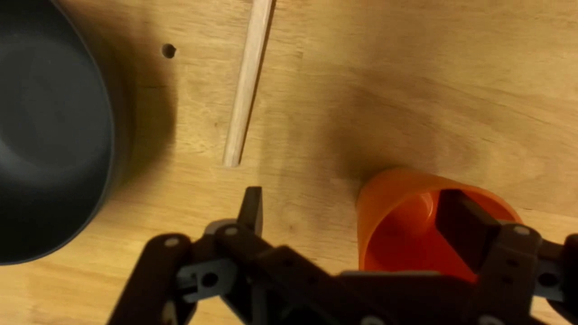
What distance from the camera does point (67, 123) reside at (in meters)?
0.243

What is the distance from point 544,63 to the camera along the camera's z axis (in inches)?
8.45

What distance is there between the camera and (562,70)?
8.46 inches

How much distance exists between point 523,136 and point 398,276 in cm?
19.2

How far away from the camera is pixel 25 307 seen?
292 mm

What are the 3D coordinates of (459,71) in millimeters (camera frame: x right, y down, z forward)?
(112, -62, 220)

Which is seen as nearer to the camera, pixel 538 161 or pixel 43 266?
pixel 538 161

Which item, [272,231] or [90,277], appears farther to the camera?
[90,277]

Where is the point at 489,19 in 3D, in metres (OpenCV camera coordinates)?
(0.126, -0.092, 0.210)

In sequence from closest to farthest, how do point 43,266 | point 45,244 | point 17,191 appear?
point 45,244 → point 17,191 → point 43,266

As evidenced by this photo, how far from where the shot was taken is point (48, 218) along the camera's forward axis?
23.2 cm

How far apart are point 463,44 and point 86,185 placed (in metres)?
0.282

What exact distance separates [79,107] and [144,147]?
52 mm

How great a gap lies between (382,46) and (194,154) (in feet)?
0.500

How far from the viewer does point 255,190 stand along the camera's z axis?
15.0cm

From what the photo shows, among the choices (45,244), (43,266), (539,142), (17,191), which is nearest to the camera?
(45,244)

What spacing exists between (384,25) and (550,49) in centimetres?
10.7

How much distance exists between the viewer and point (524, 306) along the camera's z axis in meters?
0.074

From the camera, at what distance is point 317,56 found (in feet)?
0.733

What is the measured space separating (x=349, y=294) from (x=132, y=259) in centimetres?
24.9

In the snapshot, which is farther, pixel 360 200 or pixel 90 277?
pixel 90 277

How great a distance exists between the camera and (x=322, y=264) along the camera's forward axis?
0.265 meters

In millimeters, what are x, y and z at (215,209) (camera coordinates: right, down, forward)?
(-59, 35, 257)
